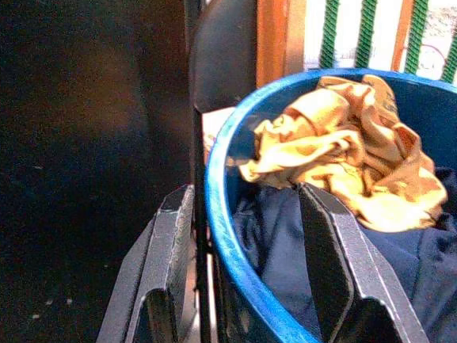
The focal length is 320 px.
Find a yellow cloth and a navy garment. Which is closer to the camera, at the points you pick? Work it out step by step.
Yellow cloth: at (340, 139), depth ≈ 28.0 cm
Navy garment: at (422, 255), depth ≈ 23.6 cm
Comparison: 23.6 < 28.0
Closer to the camera: navy garment
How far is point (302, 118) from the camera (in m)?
0.283
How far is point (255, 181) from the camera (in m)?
0.294
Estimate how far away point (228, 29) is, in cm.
40.9
